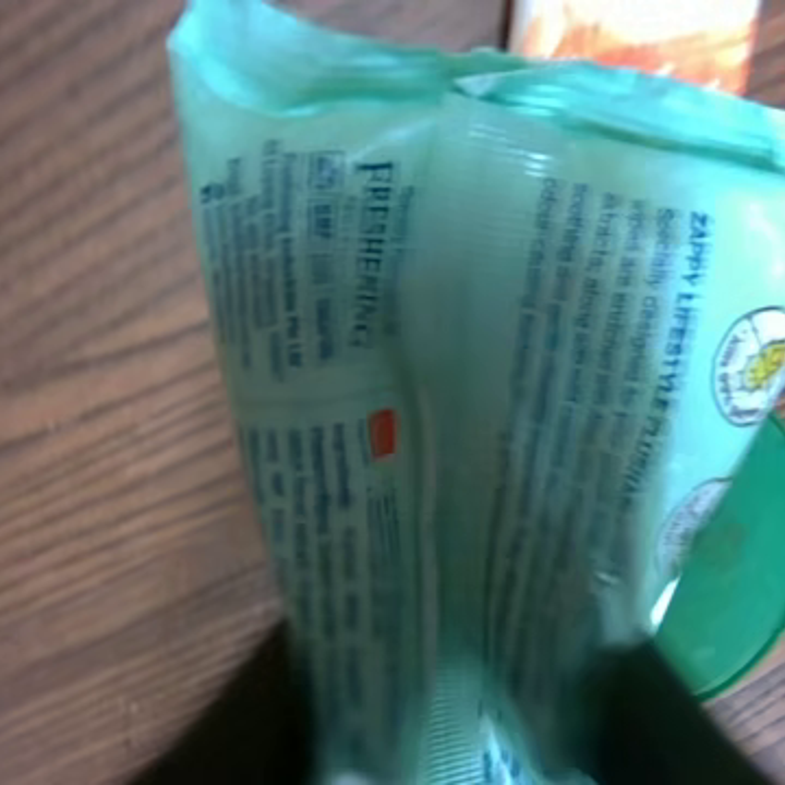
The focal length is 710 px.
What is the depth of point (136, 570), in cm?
19.9
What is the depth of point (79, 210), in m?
0.179
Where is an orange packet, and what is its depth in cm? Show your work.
Location: (681, 40)
Edge pixels: (511, 46), (751, 46)
Size in pixels = 751 − 511 = 240 px
True size ≈ 5.3 cm
Distance = focal length × true size ÷ size in pixels = 710 × 5.3 ÷ 240 = 15.7 cm
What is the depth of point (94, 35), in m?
0.171
